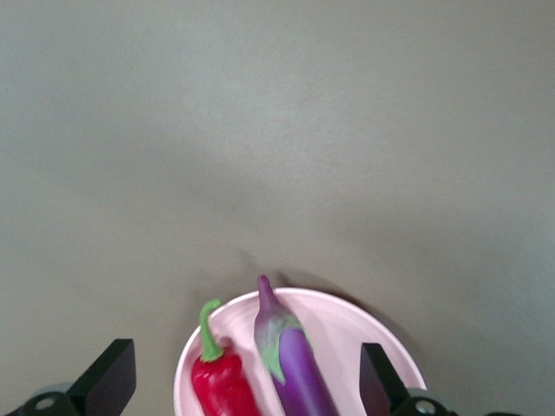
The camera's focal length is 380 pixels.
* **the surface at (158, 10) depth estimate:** 32.3 cm.
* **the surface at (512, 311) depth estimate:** 27.9 cm.
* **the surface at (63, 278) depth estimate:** 36.5 cm.
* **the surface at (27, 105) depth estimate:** 35.9 cm.
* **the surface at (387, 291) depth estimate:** 29.8 cm.
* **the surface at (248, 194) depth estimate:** 31.7 cm.
